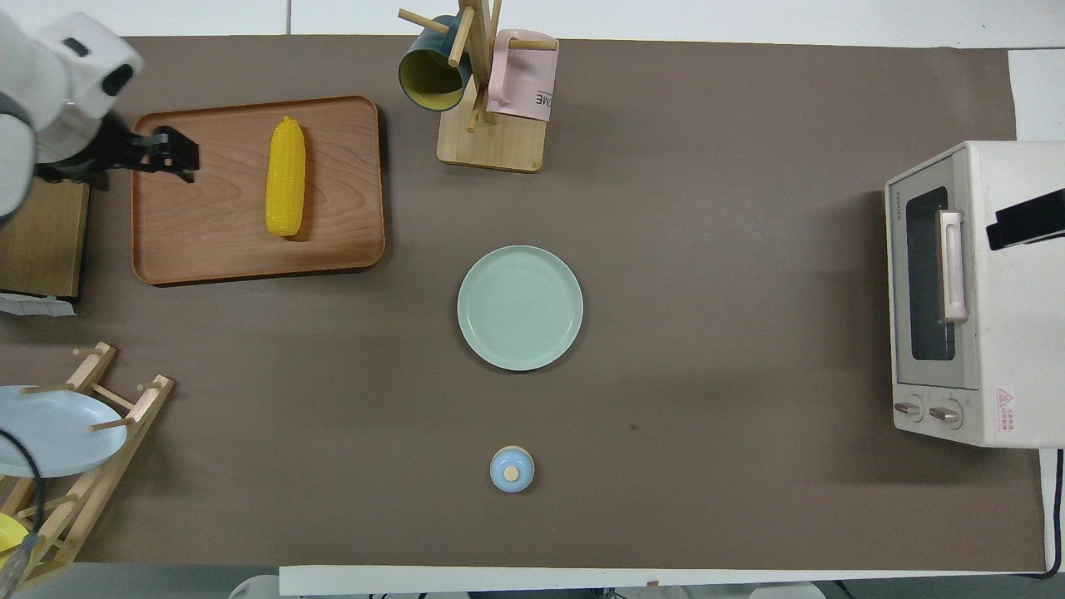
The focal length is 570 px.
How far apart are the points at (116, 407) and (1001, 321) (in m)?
1.168
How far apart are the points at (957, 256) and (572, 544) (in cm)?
61.9
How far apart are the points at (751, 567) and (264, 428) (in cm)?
73.5
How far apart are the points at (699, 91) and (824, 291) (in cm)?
36.0
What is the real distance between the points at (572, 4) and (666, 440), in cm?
68.8
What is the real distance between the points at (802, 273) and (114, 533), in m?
1.075
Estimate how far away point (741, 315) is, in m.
0.850
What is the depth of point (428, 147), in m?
0.876
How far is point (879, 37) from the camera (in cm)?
89.1
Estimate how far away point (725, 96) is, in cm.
88.4
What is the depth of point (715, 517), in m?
0.826
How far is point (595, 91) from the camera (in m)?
0.881
